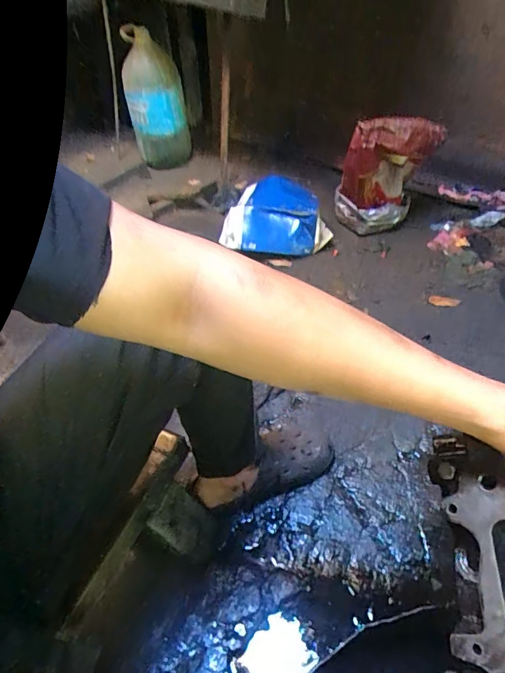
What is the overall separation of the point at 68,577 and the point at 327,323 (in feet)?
1.266

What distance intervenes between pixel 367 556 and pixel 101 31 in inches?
76.57

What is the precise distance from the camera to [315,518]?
756 mm

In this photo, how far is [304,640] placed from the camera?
0.635m

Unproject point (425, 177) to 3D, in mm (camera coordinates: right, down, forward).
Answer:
(605, -554, 1482)

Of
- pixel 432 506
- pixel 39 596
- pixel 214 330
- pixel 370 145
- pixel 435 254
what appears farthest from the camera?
pixel 435 254

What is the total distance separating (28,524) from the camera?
43.6 centimetres

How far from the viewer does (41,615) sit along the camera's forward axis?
421 mm

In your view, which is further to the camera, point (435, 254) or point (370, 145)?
point (435, 254)

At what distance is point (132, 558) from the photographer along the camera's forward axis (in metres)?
0.708

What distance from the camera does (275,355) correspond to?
286mm

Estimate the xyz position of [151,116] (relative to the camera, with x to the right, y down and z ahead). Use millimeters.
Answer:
(-367, -797, 1534)

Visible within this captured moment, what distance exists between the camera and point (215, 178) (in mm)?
1587

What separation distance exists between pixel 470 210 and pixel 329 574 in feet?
3.759

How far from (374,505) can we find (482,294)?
0.638m

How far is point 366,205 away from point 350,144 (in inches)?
7.69

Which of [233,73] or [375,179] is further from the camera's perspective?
[233,73]

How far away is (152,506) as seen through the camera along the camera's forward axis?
606 mm

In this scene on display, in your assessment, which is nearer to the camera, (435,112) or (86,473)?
(86,473)

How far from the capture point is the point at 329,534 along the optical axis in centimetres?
73.6

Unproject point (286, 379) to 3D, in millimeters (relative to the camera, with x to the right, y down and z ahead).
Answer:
(24, 31, 303)

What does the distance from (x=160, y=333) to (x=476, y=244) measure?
46.57 inches

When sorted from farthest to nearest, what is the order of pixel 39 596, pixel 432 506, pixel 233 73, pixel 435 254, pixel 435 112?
pixel 233 73 → pixel 435 112 → pixel 435 254 → pixel 432 506 → pixel 39 596
